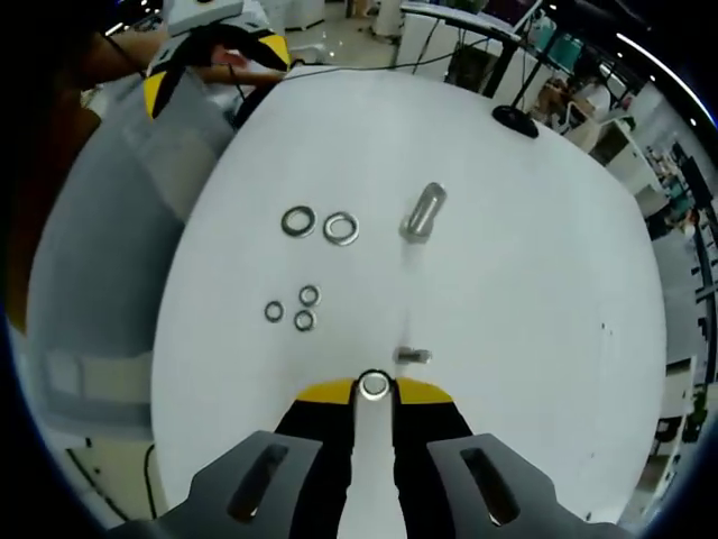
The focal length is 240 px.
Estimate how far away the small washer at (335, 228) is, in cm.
23.3
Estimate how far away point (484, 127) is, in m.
0.315
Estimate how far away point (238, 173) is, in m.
0.243
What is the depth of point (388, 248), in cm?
22.4
